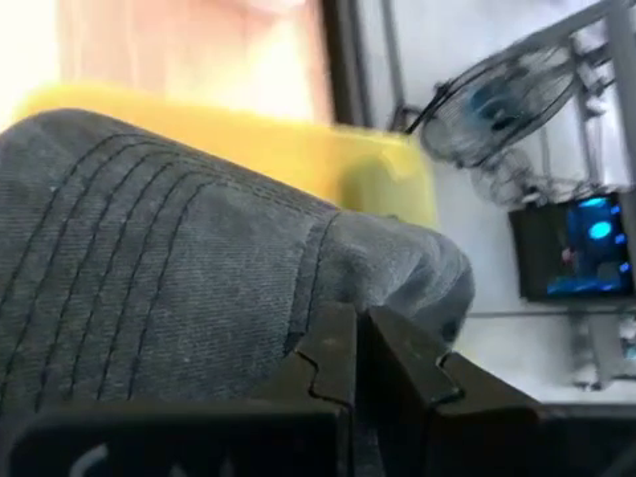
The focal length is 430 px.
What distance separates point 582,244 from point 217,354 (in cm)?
215.5

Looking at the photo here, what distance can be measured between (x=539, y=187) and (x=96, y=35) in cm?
231.7

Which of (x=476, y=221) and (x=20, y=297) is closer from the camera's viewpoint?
(x=20, y=297)

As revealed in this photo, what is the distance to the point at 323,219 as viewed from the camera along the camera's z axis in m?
0.126

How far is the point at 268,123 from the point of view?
18.1 cm

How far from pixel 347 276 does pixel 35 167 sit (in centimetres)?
8.6

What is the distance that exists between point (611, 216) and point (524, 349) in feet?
2.318

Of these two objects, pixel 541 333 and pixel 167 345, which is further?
pixel 541 333

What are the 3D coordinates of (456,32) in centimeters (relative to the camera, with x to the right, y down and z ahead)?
(66.0, -98.5, 204.6)

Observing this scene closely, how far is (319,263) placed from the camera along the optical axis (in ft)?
0.377

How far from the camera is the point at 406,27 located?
179.2cm

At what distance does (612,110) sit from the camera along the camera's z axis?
7.743 ft

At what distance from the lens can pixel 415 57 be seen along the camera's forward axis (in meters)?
1.809

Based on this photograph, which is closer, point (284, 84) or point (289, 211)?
point (289, 211)

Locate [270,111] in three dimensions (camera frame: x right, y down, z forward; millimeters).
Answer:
(-28, -76, 259)

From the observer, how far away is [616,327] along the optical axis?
2.128 m

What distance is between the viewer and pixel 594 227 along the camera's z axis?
1.871 metres
